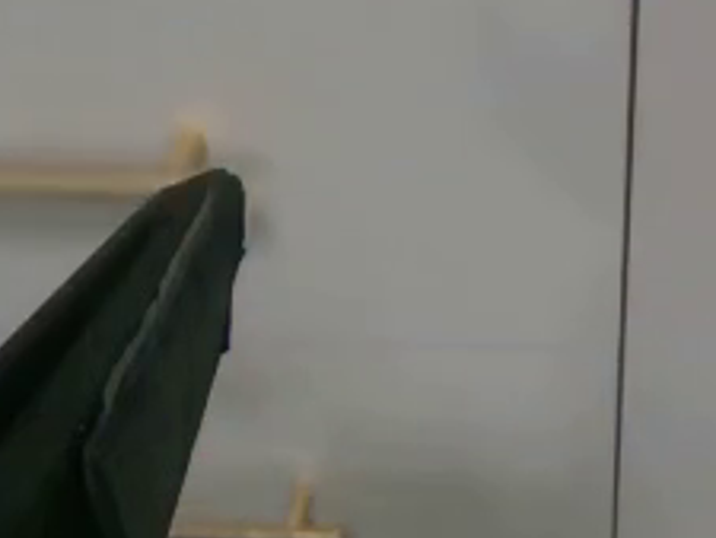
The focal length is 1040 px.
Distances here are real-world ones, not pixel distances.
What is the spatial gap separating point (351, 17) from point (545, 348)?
19.9 centimetres

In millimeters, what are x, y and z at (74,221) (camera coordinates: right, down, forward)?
(-112, -20, 455)

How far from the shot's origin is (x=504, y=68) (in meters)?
0.36

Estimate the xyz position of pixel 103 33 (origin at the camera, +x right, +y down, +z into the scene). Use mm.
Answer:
(-84, -81, 375)

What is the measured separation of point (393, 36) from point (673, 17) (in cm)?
9.5

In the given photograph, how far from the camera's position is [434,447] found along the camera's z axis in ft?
1.83

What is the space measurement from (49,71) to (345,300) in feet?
0.51

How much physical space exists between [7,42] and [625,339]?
279 mm

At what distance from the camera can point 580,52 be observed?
0.35 metres

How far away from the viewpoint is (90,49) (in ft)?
1.25

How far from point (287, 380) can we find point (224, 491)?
12.1cm

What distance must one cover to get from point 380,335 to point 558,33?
0.19 metres

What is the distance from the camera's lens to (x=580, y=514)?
0.60 m

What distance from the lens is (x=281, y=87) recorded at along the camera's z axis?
15.02 inches

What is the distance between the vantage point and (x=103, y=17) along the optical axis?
37.0cm

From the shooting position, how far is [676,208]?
400mm

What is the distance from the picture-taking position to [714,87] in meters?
0.35

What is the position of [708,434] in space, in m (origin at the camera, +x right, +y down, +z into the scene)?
(0.182, 0.087, 0.522)
